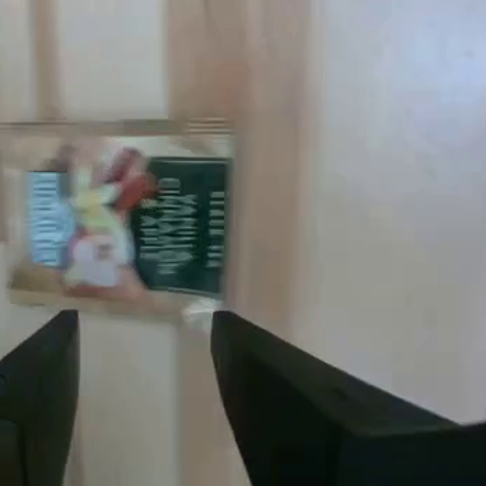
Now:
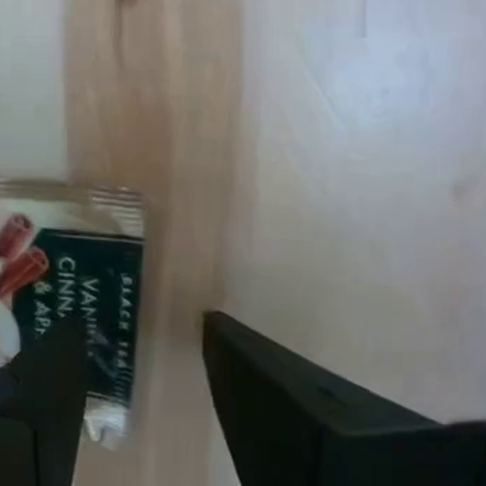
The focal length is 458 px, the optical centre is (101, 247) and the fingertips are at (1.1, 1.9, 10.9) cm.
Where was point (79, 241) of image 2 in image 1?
[179, 165]
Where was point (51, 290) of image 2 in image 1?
[156, 205]
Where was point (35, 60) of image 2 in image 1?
[142, 27]
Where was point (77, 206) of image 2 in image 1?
[177, 137]
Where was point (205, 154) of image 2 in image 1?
[280, 88]
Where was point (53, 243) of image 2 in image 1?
[159, 167]
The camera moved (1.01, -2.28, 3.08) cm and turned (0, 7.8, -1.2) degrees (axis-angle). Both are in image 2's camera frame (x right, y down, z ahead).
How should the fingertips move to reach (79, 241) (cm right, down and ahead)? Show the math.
Match in image 1: (179, 165)
Lens distortion: small
Without the rotation = (179, 165) rotated by (0, -7.8, 1.2) degrees = (118, 167)
Disparity in y = 167 - 241 = -74 px
Pixels from centre = 167 - 247 = -80 px
Depth = (focal length * move down - pixels from centre * move ahead) / disparity = (458 * (-2.28) - (-80) * 3.08) / (-74) = (-1044.24 - (-246.4)) / (-74) = -797.84 / (-74) = 10.8 cm
Right of the camera = (x - centre x) * depth / focal length = (79 - 101) * 10.8 / 458 = -0.5 cm
Down from the camera = (y - centre y) * depth / focal length = (241 - 247) * 10.8 / 458 = -0.1 cm
Offset = (right, down, depth) - fingertips = (-0.5, -0.1, 10.8) - (1.1, 1.9, 10.9) = (-1.6, -2.0, -0.1) cm
Would closing now pinch that exact spot? no
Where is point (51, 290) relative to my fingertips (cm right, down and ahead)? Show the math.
Match in image 1: (156, 205)
Lens distortion: small
Without the rotation = (156, 205) rotated by (0, -7.8, 1.2) degrees = (94, 206)
Disparity in y = 206 - 290 = -84 px
Pixels from centre = 206 - 247 = -41 px
Depth = (focal length * move down - pixels from centre * move ahead) / disparity = (458 * (-2.28) - (-41) * 3.08) / (-84) = (-1044.24 - (-126.28)) / (-84) = -917.96 / (-84) = 10.9 cm
Right of the camera = (x - centre x) * depth / focal length = (51 - 101) * 10.9 / 458 = -1.2 cm
Down from the camera = (y - centre y) * depth / focal length = (290 - 247) * 10.9 / 458 = 1.0 cm
Offset = (right, down, depth) - fingertips = (-1.2, 1.0, 10.9) - (1.1, 1.9, 10.9) = (-2.3, -0.9, 0.0) cm
Would closing now pinch that exact spot? maybe
